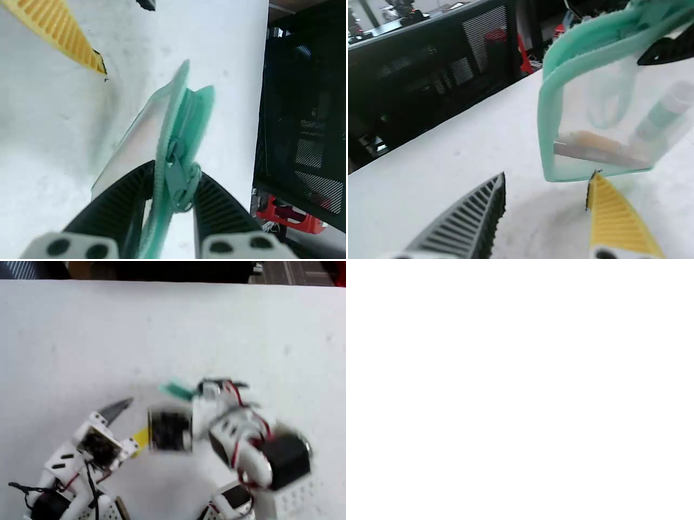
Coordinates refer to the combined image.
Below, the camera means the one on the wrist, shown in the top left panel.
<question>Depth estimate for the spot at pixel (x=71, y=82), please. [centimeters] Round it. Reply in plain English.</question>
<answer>28 cm.</answer>
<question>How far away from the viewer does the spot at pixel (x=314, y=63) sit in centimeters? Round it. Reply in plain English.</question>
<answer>The camera is 60 cm from the spot at pixel (x=314, y=63).</answer>
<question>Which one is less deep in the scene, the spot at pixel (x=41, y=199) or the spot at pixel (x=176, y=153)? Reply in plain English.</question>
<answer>The spot at pixel (x=176, y=153) is nearer.</answer>
